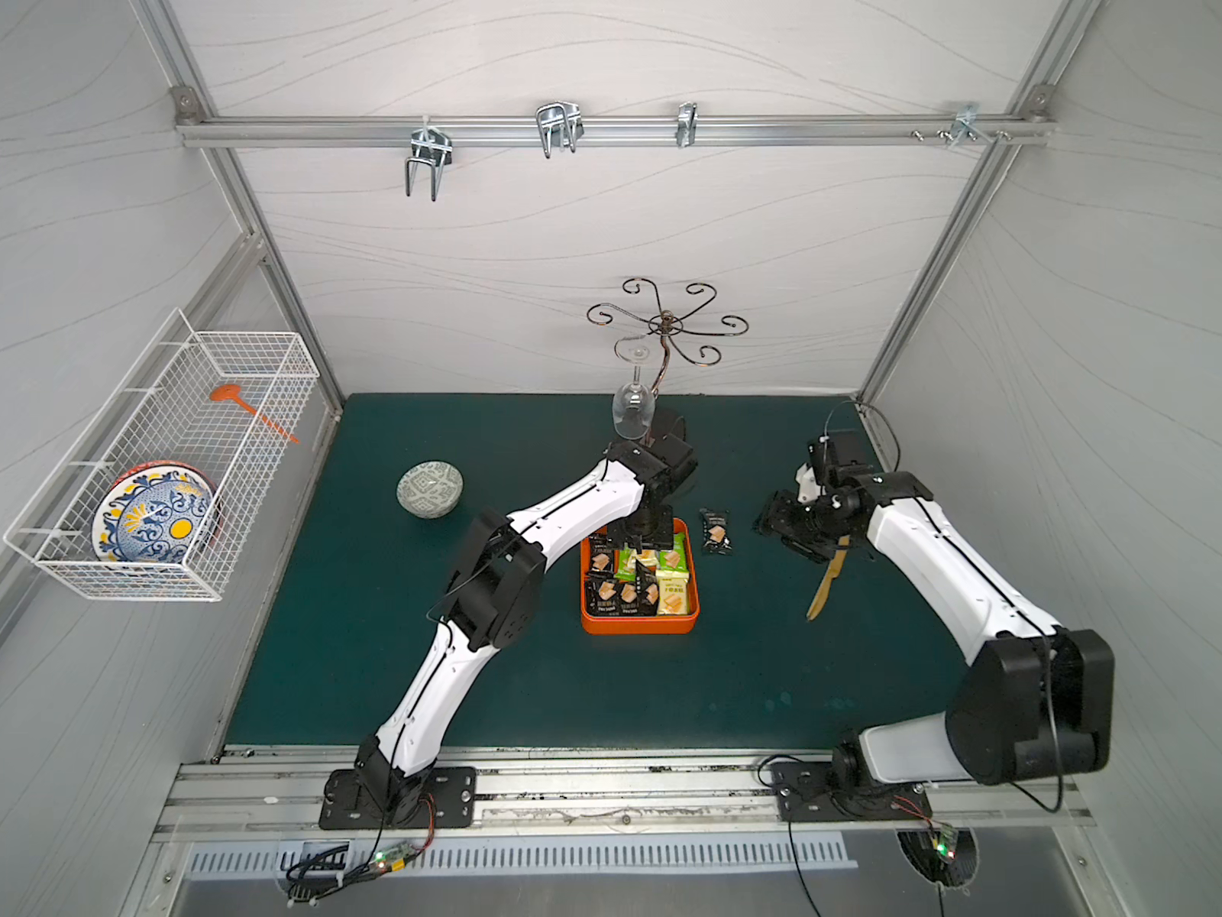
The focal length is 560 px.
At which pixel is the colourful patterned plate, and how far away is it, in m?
(182, 521), 0.637 m
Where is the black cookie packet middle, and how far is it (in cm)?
(641, 594), 90.3 cm
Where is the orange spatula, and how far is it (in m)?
(229, 393), 0.792 m
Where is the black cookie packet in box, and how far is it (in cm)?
(602, 593), 90.7 cm
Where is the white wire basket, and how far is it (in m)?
(185, 464), 0.612 m
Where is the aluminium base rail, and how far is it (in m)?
(525, 795), 0.762 m
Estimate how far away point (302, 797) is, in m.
0.760
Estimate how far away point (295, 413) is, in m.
0.764
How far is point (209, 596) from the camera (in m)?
0.598
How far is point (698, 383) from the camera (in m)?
1.237
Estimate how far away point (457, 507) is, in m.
1.023
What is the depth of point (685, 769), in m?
0.784
